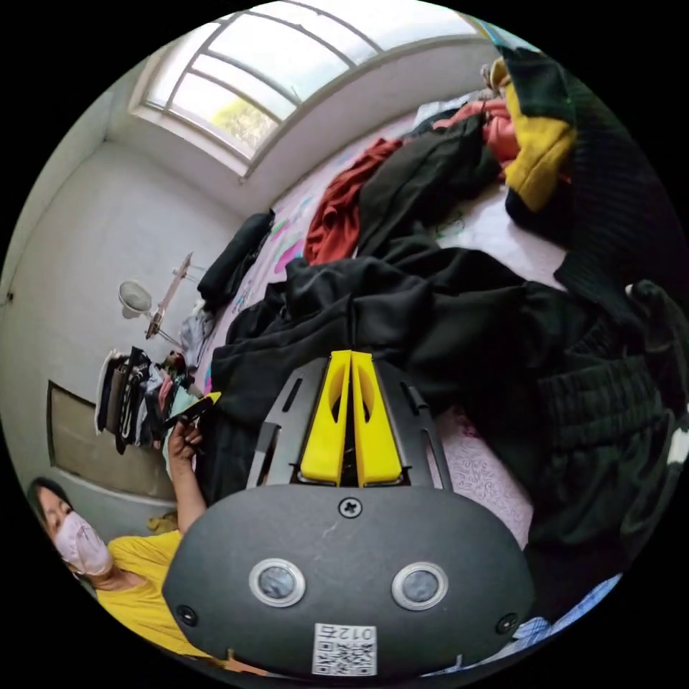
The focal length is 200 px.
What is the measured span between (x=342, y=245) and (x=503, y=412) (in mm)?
394

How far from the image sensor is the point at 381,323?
7.82 inches

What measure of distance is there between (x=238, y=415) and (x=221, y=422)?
0.14 m

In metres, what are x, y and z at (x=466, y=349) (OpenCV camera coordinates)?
(0.097, -0.001, 0.142)

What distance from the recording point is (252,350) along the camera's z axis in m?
0.44

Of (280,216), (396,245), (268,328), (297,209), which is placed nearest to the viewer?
(396,245)

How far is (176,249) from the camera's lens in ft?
5.21

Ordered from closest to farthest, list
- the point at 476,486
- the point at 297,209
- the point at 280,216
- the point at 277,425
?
the point at 277,425 < the point at 476,486 < the point at 297,209 < the point at 280,216

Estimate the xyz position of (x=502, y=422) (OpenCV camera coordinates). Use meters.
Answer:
(0.139, 0.063, 0.138)

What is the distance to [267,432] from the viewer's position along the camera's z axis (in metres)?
0.07

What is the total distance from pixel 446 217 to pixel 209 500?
81.0 cm

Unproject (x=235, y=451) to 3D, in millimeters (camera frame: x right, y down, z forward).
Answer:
(-227, 211, 360)

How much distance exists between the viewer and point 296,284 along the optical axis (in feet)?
1.16

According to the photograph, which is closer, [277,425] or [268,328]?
[277,425]

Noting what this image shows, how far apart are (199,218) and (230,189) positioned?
0.49 metres

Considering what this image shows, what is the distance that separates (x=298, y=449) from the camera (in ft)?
0.21

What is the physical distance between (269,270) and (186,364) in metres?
0.93

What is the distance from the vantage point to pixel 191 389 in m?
0.81

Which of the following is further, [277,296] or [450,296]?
[277,296]

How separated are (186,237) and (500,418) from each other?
2761 mm

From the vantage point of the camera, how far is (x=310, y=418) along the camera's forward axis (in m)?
0.07

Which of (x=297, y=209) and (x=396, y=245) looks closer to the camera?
(x=396, y=245)

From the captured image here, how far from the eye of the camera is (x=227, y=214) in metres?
1.95
